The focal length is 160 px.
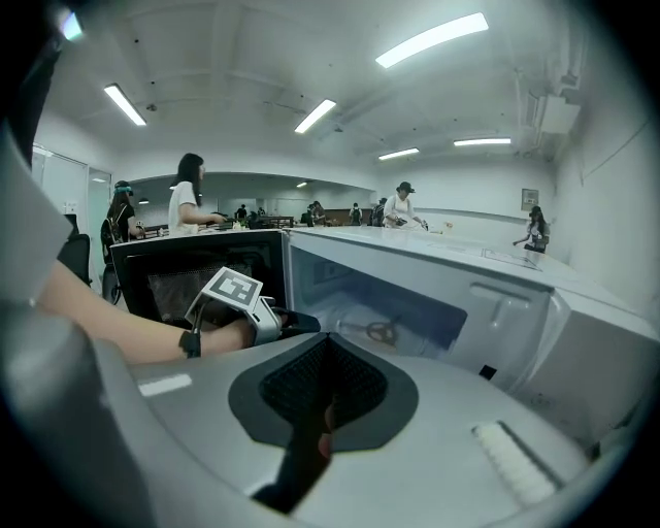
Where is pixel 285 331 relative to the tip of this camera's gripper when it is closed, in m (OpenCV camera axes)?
(-0.060, 0.050, 0.103)

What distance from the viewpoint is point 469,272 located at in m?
0.077

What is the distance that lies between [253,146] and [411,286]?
4.759 meters

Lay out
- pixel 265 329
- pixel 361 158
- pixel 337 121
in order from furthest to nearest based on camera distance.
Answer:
pixel 361 158 → pixel 337 121 → pixel 265 329

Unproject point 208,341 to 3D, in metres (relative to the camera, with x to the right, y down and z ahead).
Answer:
(-0.145, 0.096, 0.143)

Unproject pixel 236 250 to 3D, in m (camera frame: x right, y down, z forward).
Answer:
(-0.178, -0.019, 0.265)

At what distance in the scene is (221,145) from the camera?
2824 millimetres

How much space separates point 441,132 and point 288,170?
14.112 ft

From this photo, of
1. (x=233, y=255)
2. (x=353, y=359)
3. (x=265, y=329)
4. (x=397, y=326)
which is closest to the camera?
(x=353, y=359)

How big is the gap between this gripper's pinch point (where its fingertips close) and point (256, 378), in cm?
5.9

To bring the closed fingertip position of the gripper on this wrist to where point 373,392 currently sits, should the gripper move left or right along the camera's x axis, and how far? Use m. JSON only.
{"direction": "right", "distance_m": 0.028}

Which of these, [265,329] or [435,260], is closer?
[435,260]

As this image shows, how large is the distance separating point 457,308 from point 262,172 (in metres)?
4.683

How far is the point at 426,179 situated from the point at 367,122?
8.503 ft

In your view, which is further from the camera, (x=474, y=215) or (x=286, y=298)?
(x=474, y=215)

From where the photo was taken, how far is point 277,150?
359.6 centimetres

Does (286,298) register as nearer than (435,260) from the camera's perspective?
No

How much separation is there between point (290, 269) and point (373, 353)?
26.3 cm

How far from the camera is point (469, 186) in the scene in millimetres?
3325

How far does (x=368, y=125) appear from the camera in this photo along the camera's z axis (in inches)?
129.91

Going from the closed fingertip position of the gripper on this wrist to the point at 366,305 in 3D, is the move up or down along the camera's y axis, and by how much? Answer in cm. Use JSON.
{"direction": "down", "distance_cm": 7.4}

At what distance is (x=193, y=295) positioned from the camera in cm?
25.1

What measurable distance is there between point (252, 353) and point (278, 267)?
0.259 meters

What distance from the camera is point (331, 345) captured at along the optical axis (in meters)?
0.094

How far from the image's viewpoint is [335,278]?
1.419 feet

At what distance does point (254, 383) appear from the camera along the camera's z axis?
1.97 inches

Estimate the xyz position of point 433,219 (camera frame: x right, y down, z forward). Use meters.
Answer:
(3.246, -1.315, 4.389)
